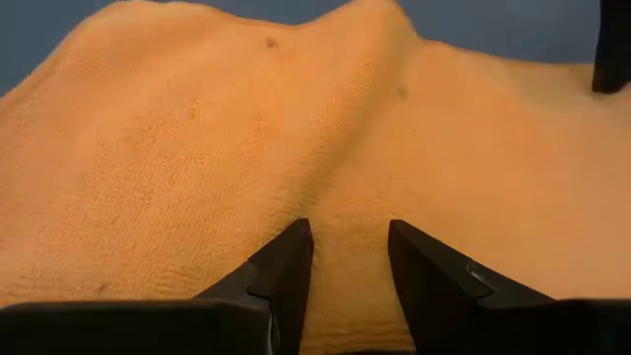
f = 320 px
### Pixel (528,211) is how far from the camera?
~12.5 centimetres

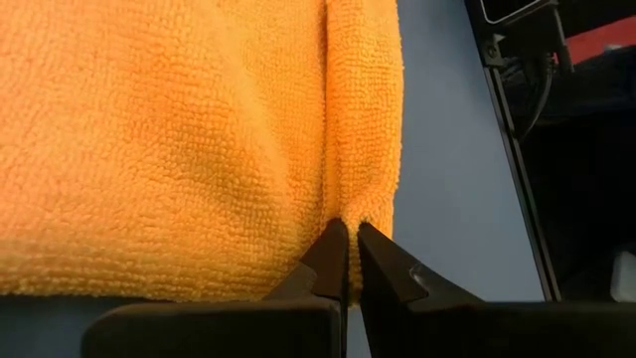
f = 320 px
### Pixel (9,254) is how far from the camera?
~6.4 centimetres

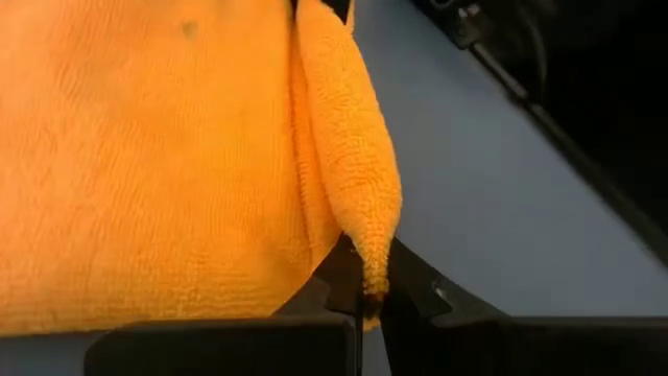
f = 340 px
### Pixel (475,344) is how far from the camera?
~4.1 centimetres

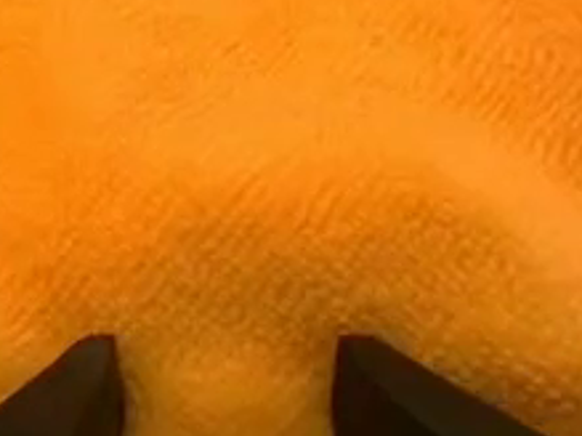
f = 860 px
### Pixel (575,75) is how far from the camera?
~12.0 centimetres

